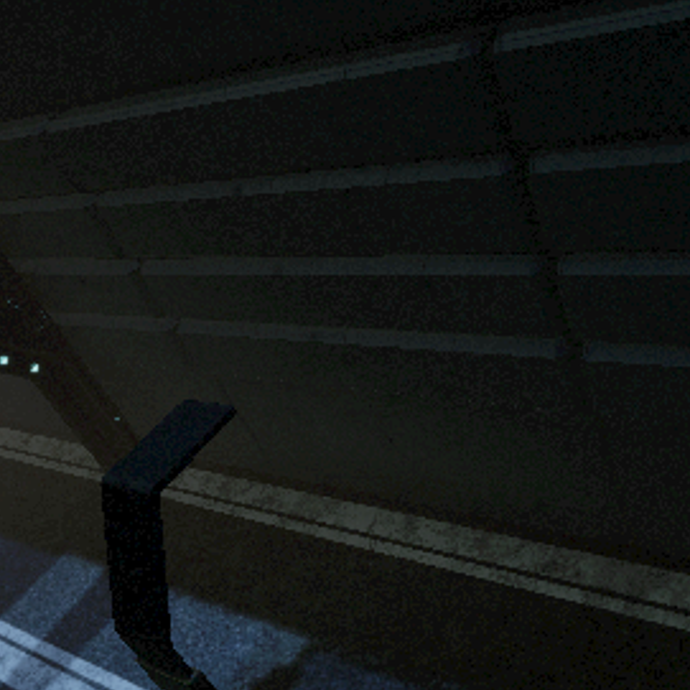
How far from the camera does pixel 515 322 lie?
24.7ft

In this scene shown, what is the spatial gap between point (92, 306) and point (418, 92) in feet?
23.6

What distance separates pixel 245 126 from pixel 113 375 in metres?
7.11

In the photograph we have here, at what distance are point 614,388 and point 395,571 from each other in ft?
14.3

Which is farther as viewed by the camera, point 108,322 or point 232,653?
point 108,322

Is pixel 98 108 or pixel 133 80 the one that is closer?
pixel 133 80

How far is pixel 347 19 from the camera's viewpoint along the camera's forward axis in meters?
6.90

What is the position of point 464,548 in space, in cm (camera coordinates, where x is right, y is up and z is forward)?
(156, -263, 1014)

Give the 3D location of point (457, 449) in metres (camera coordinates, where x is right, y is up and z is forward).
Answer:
(1.39, -1.29, 9.75)

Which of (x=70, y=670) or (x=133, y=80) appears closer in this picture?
(x=133, y=80)

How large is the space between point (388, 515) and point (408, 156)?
5.73 metres

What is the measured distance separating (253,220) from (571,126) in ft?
12.9

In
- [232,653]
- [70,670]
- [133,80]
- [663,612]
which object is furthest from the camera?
[70,670]

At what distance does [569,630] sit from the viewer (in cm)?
849

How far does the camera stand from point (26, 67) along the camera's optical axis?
9.94m

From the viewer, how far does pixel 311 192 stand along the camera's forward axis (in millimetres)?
8103

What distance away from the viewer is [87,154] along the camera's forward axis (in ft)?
32.6

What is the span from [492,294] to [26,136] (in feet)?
20.1

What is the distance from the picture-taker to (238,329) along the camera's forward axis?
34.8ft

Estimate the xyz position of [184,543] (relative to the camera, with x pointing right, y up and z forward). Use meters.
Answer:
(-2.37, -3.07, 12.67)

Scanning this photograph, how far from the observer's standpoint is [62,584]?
42.9 feet

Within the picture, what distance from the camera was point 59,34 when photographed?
9.22 m

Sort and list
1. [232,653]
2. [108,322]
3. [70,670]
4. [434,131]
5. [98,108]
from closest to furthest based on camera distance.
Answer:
[434,131] < [98,108] < [232,653] < [70,670] < [108,322]
